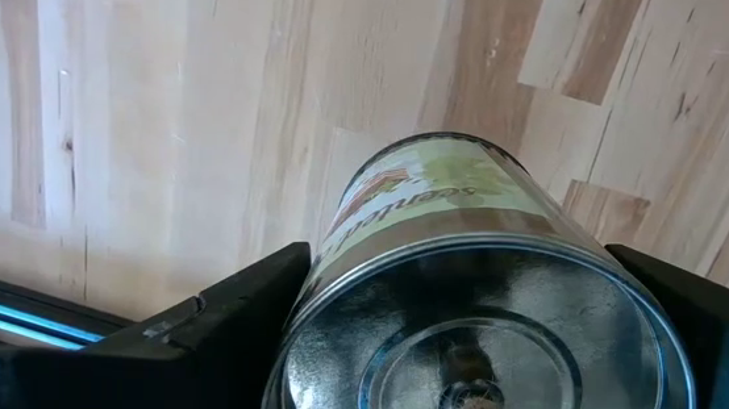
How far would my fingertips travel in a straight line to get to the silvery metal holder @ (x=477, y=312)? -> 3.4 cm
